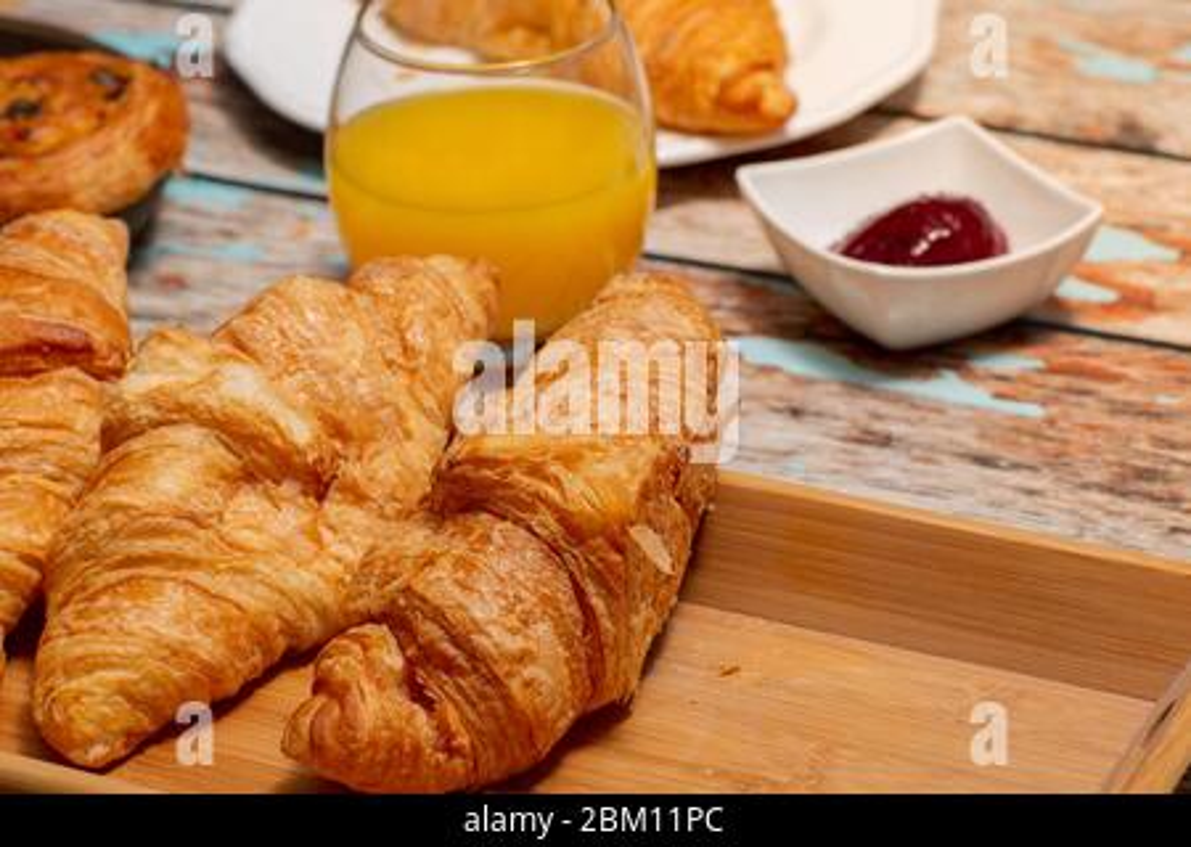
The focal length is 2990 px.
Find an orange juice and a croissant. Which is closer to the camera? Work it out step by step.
Orange juice: pixel (501, 189), depth ≈ 79.7 cm
Croissant: pixel (522, 573), depth ≈ 65.2 cm
Comparison: 65.2 < 79.7
Answer: croissant
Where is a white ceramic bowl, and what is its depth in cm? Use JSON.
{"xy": [898, 181], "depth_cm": 87.9}
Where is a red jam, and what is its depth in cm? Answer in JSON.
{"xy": [927, 234], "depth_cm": 83.4}
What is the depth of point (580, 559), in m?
0.66
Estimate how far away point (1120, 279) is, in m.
0.86
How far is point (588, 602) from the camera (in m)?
0.66
